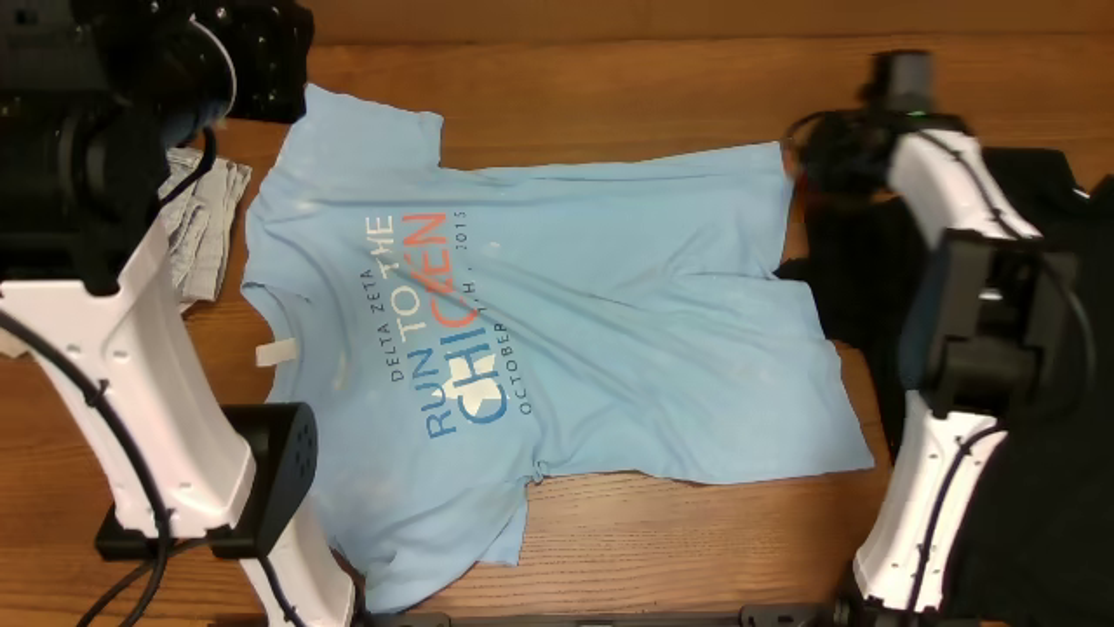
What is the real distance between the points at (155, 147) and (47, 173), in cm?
5.9
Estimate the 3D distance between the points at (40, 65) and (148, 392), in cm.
14.6
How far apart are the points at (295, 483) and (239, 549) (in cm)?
6.7
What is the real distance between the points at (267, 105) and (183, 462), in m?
0.201
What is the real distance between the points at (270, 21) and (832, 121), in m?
0.673
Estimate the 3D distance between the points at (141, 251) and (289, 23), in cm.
16.2
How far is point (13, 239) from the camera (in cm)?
30.4
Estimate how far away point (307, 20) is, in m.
0.507
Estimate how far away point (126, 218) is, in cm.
33.0
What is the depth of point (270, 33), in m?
0.428
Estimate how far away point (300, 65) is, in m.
0.493
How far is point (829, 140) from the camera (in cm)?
90.6
